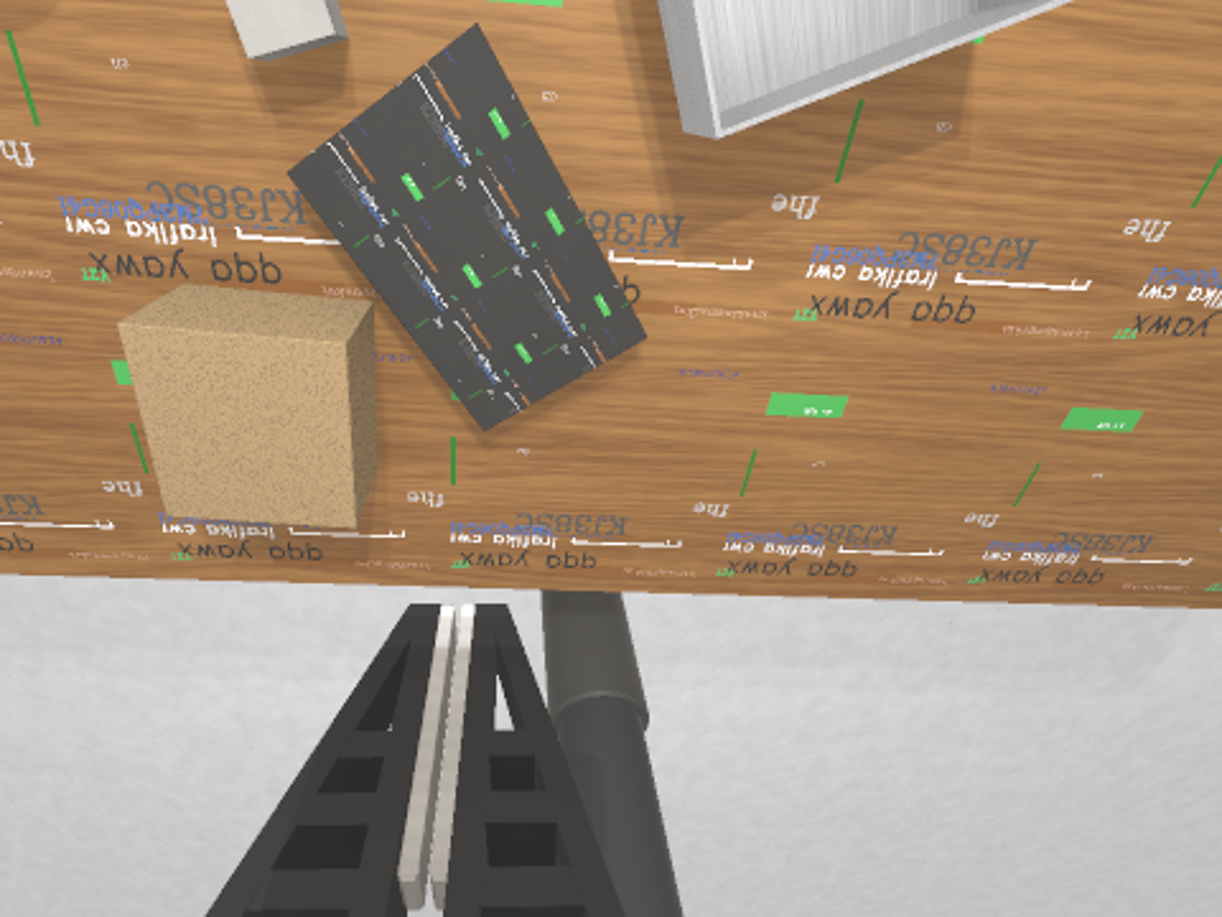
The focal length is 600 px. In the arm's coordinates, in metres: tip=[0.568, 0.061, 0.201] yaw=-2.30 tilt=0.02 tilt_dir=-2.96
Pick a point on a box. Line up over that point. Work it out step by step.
Box: at (472, 233)
Spot straight below the gripper: (494, 245)
Gap right in the picture ≈ -0.012 m
Gap up in the picture ≈ 0.006 m
Picture right, in the arm's axes = (cos(yaw), sin(yaw)) = (cos(-2.30), sin(-2.30)) = (-0.666, -0.746)
Picture up, in the arm's axes = (-sin(yaw), cos(yaw)) = (0.746, -0.666)
Move = gap right × picture right + gap up × picture up = -0.012 × (-0.666, -0.746) + 0.006 × (0.746, -0.666) = (0.012, 0.005) m
Target = tip + move = (0.568, 0.061) + (0.012, 0.005) = (0.580, 0.066) m
Distance to move = √(0.012² + 0.005²) = 0.013 m
Lined up already (within 0.02 m)? 0.013 < 0.02, so yes
